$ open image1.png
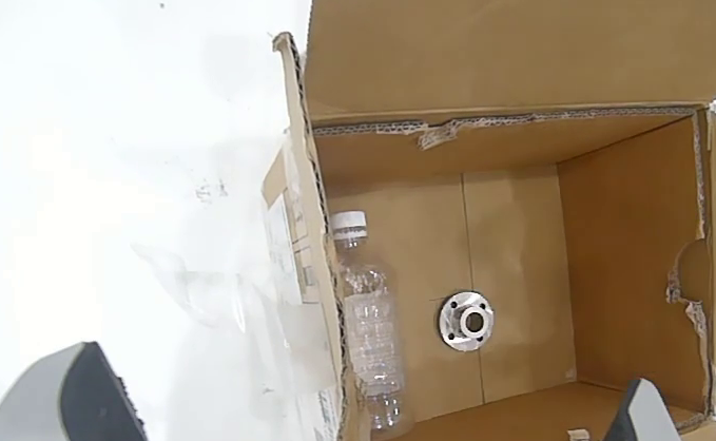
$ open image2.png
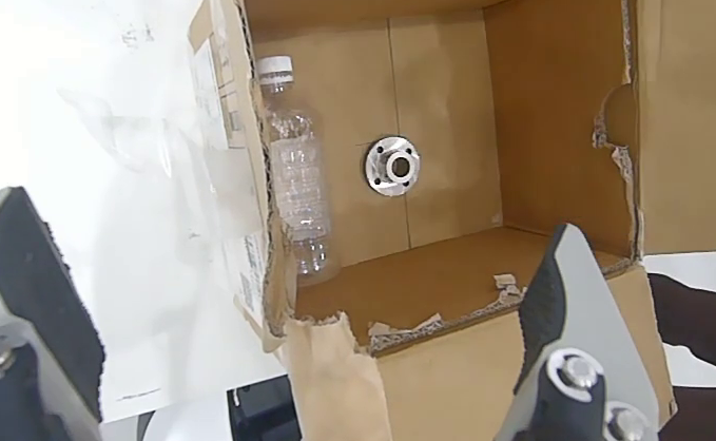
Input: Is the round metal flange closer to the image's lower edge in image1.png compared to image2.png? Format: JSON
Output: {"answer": "yes"}
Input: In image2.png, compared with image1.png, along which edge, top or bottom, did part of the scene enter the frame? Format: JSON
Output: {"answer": "bottom"}
